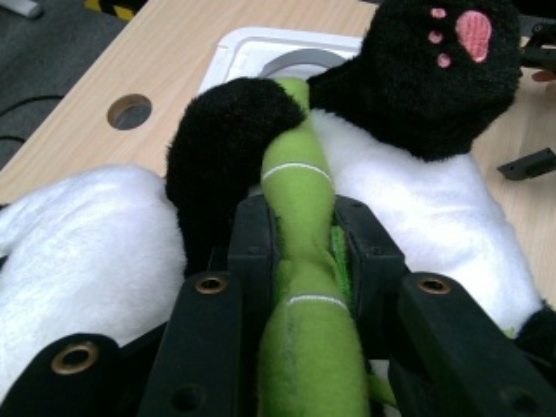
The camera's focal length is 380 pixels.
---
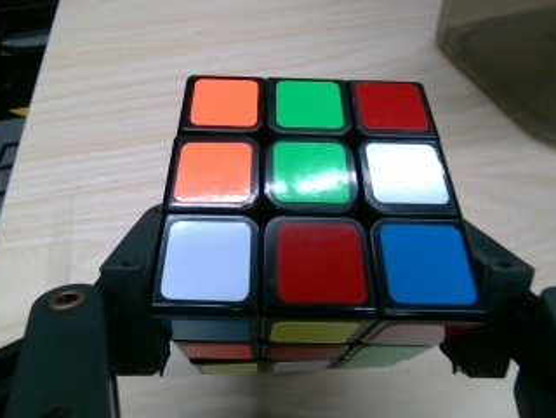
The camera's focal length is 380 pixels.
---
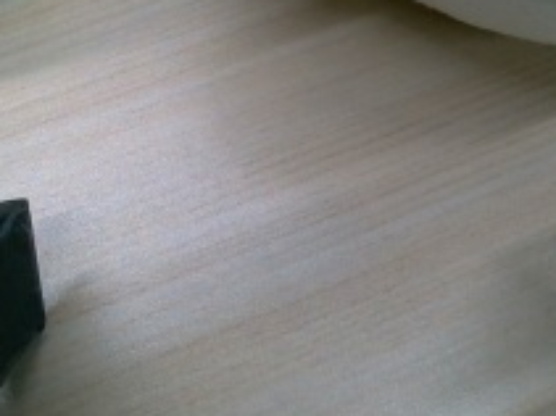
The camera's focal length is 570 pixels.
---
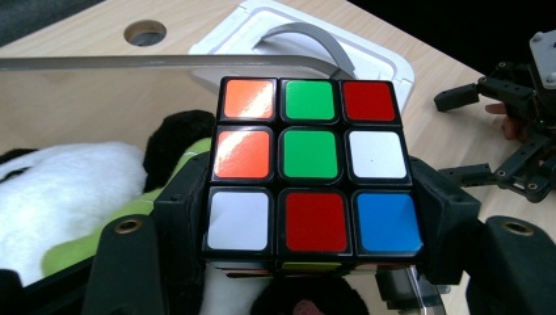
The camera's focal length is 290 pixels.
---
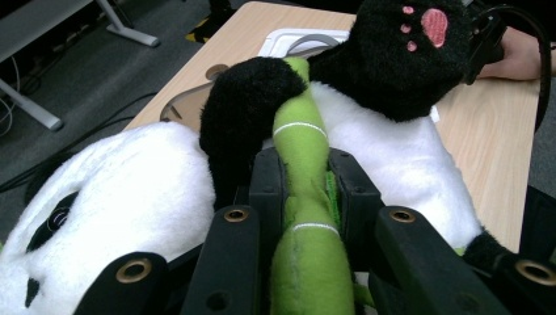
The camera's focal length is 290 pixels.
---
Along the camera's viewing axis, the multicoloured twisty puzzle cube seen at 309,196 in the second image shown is 0.073m out.
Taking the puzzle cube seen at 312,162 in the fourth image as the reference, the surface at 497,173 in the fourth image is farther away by 0.150m.
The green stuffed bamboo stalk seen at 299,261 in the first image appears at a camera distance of 0.086m.
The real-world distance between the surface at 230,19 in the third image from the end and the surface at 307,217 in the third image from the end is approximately 0.050m.
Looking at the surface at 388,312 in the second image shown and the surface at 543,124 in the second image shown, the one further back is the surface at 543,124 in the second image shown.
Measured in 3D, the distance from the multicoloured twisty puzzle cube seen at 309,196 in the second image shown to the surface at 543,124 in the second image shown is 0.184m.
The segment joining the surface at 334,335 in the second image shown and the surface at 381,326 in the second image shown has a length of 0.009m.
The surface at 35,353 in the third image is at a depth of 0.094m.
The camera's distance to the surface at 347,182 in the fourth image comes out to 0.084m.
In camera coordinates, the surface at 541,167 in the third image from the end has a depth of 0.111m.
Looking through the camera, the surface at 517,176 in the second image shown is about 0.184m away.
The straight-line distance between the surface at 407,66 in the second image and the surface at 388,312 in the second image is 0.212m.
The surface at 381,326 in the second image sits 0.066m from the camera.
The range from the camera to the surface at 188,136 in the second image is 0.078m.
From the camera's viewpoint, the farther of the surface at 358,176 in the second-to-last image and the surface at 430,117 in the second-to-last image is the surface at 430,117 in the second-to-last image.
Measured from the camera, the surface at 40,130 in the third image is 0.112m away.
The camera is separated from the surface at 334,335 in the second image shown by 0.070m.
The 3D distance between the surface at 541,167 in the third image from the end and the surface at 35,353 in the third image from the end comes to 0.098m.
